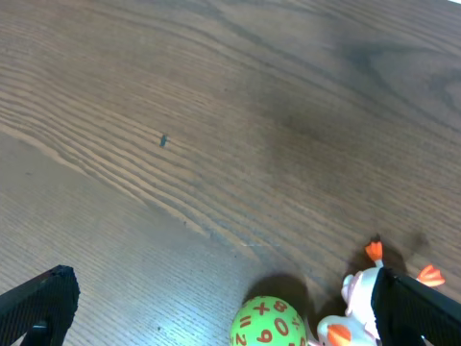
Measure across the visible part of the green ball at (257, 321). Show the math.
Physical size: about 5.8 cm
Endpoints: (233, 321), (302, 321)
Size in the image = 302 - 233 = 69 px
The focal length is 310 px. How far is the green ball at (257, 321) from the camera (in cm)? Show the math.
Distance = focal length * physical size / size in the image = 310 * 5.8 / 69 = 26.1 cm
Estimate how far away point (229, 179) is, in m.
0.34
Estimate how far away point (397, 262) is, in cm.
30.0
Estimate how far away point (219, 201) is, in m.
0.34
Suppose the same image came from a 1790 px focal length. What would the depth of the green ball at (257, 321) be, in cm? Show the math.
Distance = focal length * physical size / size in the image = 1790 * 5.8 / 69 = 150.5 cm
